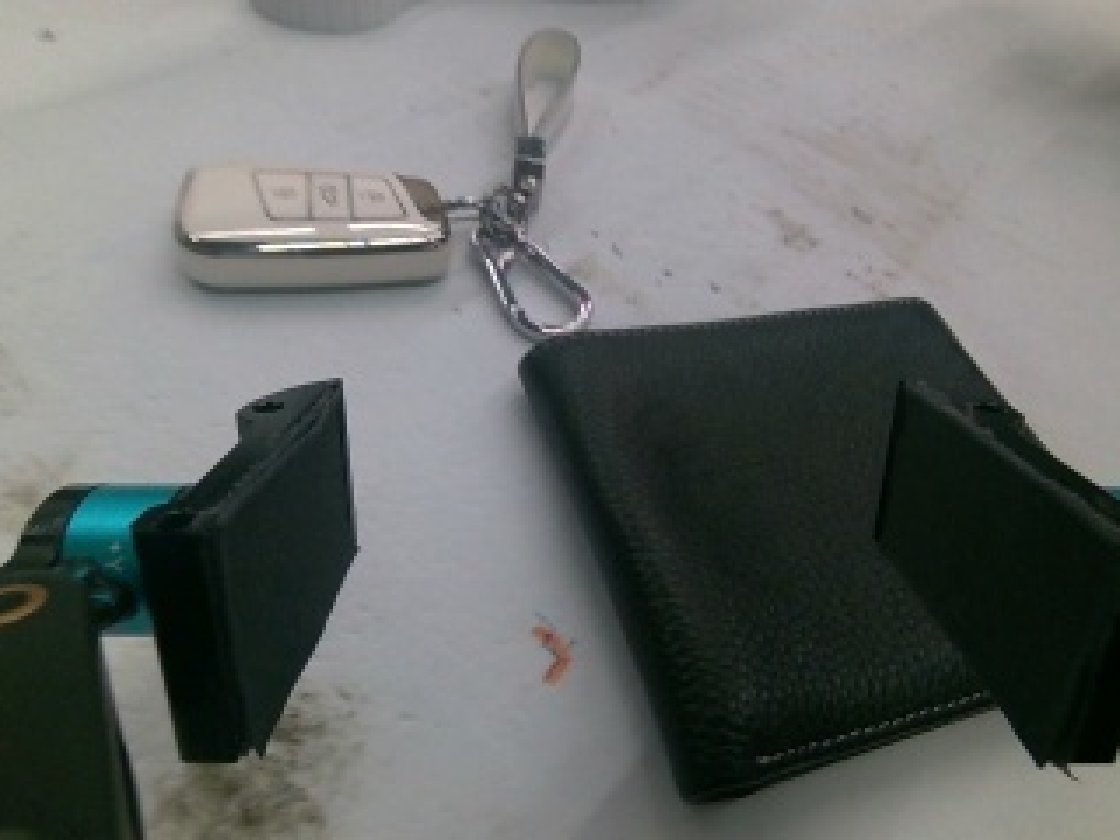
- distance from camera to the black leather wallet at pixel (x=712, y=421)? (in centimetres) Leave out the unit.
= 16.6
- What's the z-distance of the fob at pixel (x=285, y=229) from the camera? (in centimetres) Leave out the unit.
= 18.6
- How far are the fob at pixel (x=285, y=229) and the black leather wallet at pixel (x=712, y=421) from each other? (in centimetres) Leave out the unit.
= 11.3
